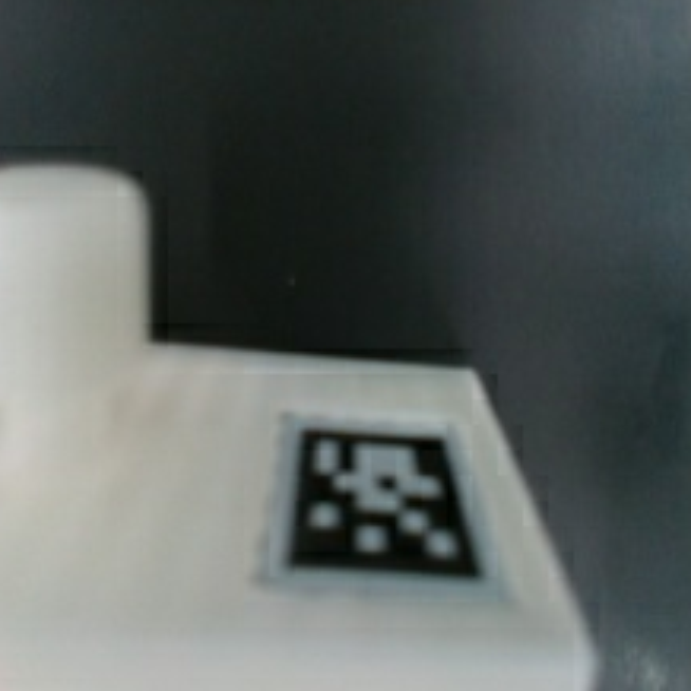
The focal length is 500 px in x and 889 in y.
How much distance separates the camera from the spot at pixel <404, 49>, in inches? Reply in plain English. Its depth is about 2.9 in.
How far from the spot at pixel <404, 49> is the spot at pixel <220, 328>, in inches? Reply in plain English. Approximately 1.5 in.
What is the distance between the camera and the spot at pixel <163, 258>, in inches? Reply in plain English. It's 3.1 in away.
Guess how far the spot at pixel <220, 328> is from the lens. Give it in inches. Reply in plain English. Its depth is about 3.2 in.
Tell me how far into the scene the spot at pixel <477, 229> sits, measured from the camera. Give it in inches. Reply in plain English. I'd say 3.1 in.
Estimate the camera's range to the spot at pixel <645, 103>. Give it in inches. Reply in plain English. Roughly 3.0 in.
